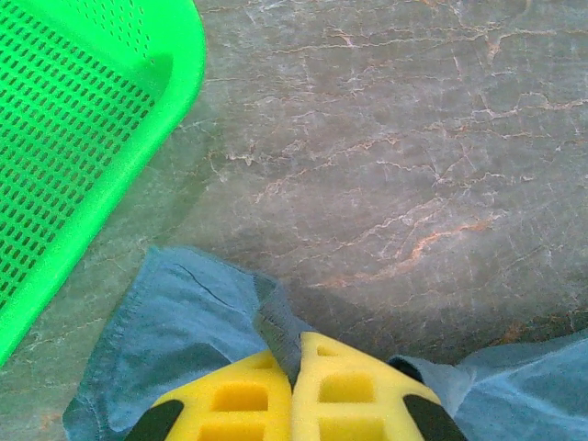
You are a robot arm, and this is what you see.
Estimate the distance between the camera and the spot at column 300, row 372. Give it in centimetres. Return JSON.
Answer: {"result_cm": 7.3}
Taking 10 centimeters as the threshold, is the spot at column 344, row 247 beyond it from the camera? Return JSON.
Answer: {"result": true}
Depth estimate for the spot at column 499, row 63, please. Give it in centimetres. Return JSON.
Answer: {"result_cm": 33.0}
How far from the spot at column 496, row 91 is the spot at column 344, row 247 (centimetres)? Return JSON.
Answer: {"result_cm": 20.3}
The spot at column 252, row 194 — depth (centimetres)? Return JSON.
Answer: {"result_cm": 29.5}
